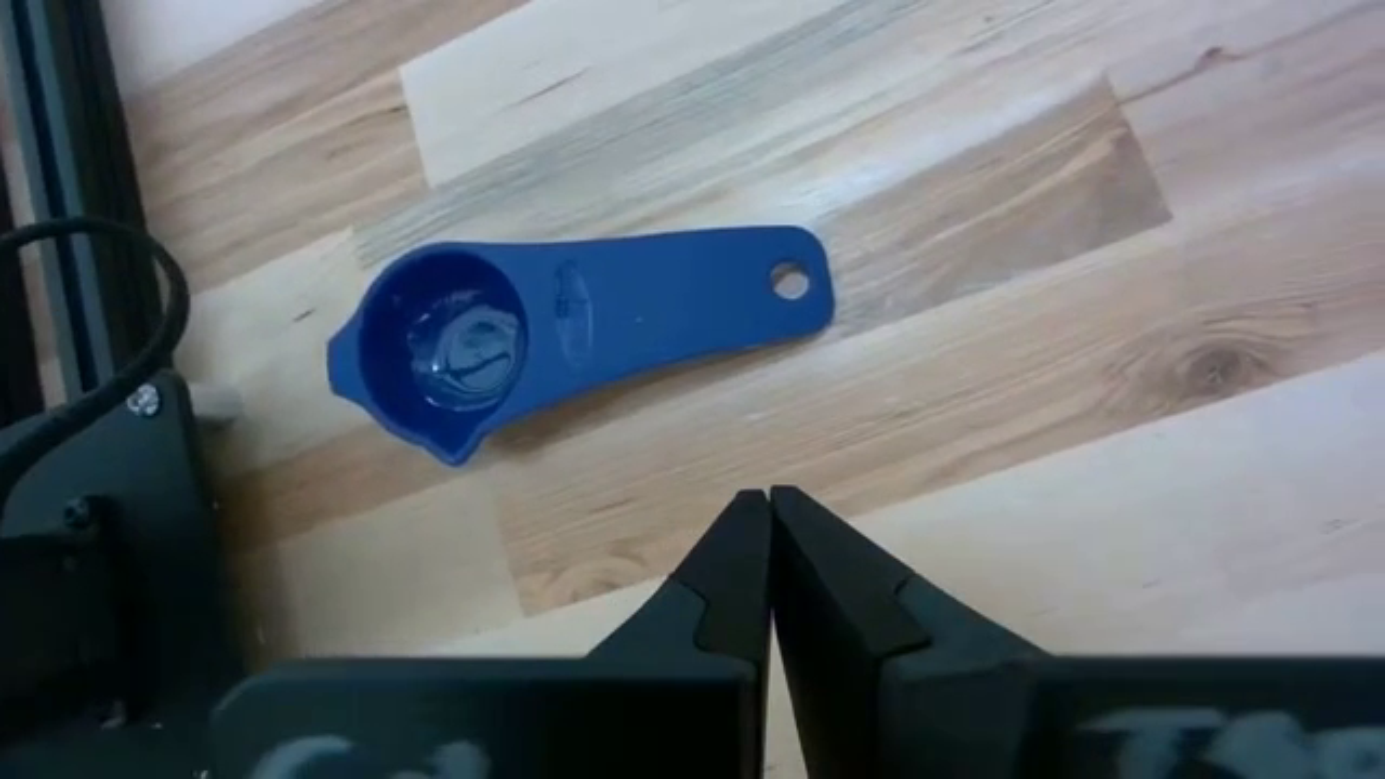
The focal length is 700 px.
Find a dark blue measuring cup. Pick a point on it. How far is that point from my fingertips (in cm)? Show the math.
Where the fingertips would meet: pixel (764, 519), depth ≈ 11.0 cm
Dark blue measuring cup: pixel (552, 334), depth ≈ 17.9 cm
Forward = object depth − fingertip depth = 17.9 − 11.0 = 6.9 cm
Right of the fingertips ≈ -4.7 cm
Down from the fingertips ≈ -3.5 cm
Distance = √(forward² + right² + down²) = √(6.9² + (-4.7)² + (-3.5)²) = 9.1 cm
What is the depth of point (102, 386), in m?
0.20
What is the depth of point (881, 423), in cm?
18.0
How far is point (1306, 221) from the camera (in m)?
0.16
